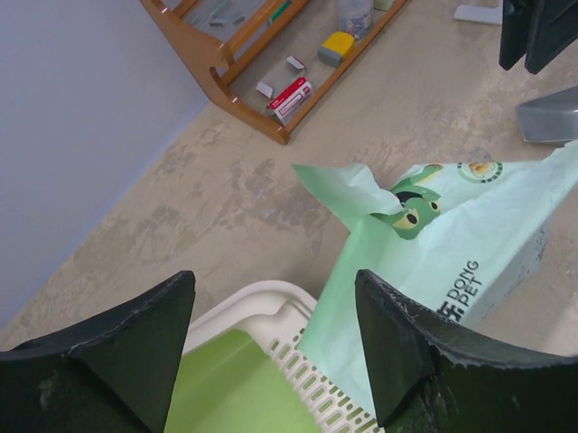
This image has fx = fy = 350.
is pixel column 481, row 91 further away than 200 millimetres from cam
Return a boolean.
true
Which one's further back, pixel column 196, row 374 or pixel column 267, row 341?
pixel column 196, row 374
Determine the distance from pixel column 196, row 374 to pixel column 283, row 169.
304 millimetres
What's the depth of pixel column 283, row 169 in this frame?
525 millimetres
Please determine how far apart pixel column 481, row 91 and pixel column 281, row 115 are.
281 millimetres
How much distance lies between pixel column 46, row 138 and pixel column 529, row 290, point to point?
633 millimetres
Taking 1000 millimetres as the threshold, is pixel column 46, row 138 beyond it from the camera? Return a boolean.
false
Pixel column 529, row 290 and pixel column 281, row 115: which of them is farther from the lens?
pixel column 281, row 115
